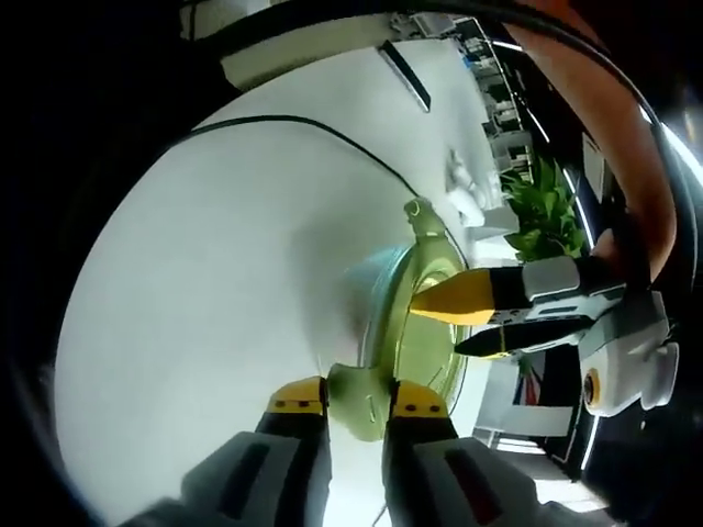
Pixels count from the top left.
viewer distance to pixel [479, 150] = 846 mm
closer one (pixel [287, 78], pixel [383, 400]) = pixel [383, 400]
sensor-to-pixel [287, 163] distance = 151 mm
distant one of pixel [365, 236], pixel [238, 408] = pixel [365, 236]
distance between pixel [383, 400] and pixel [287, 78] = 246 mm
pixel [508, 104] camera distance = 3335 mm
